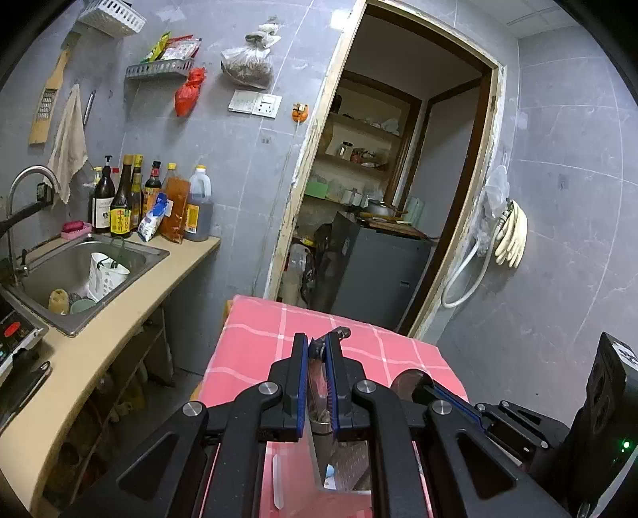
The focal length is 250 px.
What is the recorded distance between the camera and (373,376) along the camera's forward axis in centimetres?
40.5

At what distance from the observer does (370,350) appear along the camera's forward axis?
0.467 meters

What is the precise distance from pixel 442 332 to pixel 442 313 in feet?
0.357

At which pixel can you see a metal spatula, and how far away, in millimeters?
[319, 399], 125 millimeters

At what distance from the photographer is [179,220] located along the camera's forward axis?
66.2 centimetres

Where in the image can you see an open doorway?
(399,199)

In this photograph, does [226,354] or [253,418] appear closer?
[253,418]

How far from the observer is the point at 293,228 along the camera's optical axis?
34.70 inches

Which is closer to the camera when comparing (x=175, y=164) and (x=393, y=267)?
(x=175, y=164)

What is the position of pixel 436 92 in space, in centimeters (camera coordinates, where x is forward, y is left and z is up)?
(144.5, -102.3, 156.2)

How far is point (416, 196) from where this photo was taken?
165.0 cm

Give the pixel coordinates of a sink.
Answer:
(80, 271)

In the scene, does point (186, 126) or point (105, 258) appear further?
point (186, 126)

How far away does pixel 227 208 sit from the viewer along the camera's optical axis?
79.7 centimetres

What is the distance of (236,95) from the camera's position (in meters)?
0.629

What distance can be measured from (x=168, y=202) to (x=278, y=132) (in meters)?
0.421

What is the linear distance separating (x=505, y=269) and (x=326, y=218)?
160.3cm

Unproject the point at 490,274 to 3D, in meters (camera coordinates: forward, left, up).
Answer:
(0.817, -0.715, 0.009)

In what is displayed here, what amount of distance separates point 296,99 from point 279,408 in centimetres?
87.0

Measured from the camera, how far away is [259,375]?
0.335 meters

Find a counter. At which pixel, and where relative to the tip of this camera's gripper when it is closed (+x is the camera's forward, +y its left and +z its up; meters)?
[120,319], offset (0.199, 0.347, -0.041)
